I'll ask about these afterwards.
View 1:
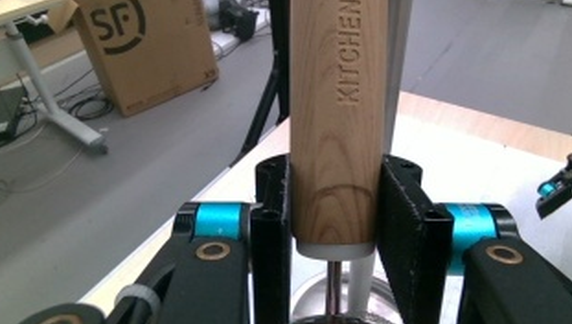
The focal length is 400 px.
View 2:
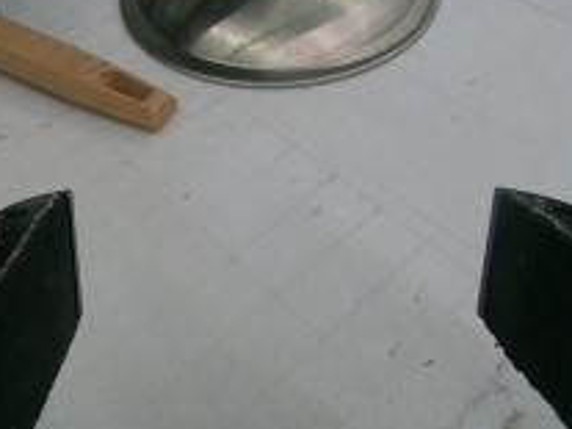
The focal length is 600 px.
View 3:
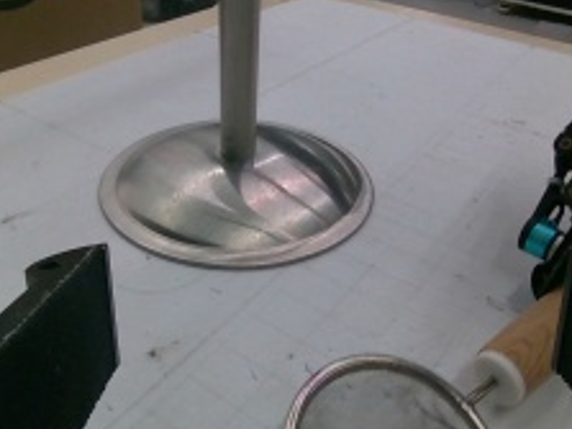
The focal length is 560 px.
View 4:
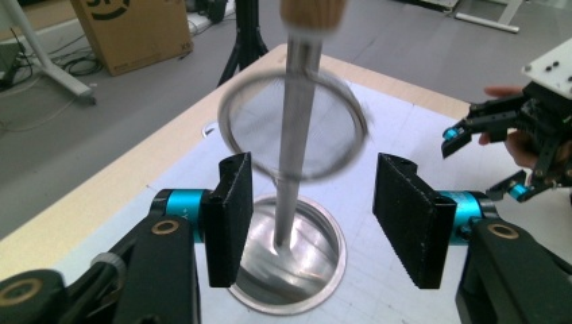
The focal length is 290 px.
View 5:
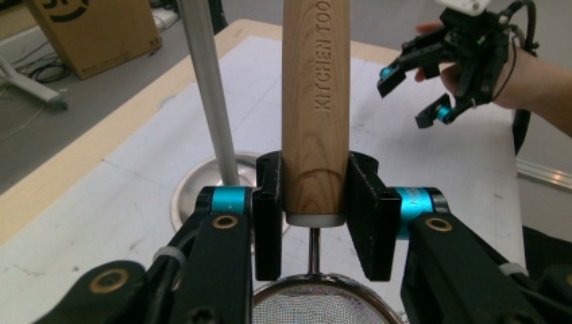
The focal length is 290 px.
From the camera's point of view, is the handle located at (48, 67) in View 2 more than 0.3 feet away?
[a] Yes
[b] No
[a] Yes
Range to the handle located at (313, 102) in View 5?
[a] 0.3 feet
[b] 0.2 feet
[a] 0.3 feet
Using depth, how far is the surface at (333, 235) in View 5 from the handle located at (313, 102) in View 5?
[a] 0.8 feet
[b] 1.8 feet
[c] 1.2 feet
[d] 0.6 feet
[a] 0.8 feet
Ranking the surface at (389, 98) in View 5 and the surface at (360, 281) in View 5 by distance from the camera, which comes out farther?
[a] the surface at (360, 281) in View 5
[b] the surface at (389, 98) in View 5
[b] the surface at (389, 98) in View 5
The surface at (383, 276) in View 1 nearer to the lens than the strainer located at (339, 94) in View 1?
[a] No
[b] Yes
[a] No
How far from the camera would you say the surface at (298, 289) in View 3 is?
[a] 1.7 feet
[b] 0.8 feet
[b] 0.8 feet
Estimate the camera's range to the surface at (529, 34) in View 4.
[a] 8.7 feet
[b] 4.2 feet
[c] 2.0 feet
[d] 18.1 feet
[a] 8.7 feet
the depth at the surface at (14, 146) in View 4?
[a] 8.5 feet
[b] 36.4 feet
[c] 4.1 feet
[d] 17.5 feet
[c] 4.1 feet
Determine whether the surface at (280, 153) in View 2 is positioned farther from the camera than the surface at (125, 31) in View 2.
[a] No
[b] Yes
[a] No
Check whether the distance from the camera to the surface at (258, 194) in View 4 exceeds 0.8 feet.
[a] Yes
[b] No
[a] Yes
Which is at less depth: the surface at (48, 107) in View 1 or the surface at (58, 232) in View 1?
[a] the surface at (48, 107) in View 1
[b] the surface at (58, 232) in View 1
[b] the surface at (58, 232) in View 1
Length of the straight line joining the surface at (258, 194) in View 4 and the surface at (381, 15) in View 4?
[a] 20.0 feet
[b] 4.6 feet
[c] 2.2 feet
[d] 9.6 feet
[d] 9.6 feet
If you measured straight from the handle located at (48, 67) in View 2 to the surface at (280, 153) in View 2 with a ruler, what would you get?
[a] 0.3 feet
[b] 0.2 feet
[a] 0.3 feet
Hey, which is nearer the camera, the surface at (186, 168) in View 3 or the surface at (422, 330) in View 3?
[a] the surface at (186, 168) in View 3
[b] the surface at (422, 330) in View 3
[b] the surface at (422, 330) in View 3
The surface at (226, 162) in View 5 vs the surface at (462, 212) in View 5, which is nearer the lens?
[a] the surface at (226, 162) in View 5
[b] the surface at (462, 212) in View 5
[a] the surface at (226, 162) in View 5
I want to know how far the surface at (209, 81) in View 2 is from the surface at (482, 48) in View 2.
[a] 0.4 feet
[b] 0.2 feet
[a] 0.4 feet
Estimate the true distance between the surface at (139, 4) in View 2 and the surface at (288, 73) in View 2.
0.3 feet.
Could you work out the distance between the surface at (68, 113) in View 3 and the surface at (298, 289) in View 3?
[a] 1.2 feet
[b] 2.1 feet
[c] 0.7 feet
[c] 0.7 feet
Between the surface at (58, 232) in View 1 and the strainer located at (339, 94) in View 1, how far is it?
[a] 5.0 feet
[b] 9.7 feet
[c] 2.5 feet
[a] 5.0 feet
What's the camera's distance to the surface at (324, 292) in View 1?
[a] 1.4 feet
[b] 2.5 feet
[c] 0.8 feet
[a] 1.4 feet
